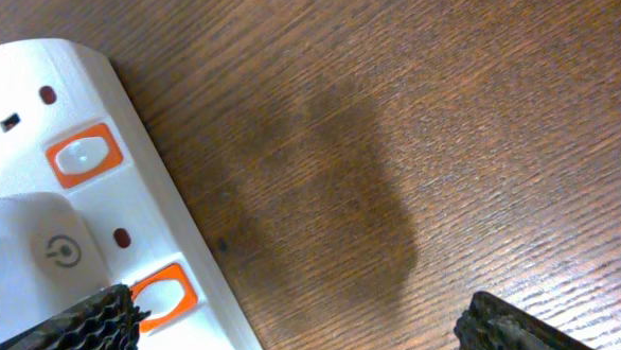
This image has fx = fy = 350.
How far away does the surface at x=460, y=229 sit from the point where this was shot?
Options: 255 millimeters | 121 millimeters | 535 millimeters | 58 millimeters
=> 121 millimeters
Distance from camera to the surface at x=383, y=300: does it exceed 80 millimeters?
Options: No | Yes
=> Yes
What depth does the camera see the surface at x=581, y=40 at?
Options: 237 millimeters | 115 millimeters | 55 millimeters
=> 115 millimeters
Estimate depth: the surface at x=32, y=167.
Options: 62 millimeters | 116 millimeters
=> 116 millimeters
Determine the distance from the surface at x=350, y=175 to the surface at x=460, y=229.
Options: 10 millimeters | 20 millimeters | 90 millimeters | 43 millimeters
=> 43 millimeters
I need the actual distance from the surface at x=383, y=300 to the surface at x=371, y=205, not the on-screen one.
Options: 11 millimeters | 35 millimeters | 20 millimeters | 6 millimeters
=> 35 millimeters
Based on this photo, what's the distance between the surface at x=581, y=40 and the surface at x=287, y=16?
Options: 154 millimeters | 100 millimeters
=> 100 millimeters
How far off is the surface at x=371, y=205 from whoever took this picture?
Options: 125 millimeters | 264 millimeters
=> 125 millimeters
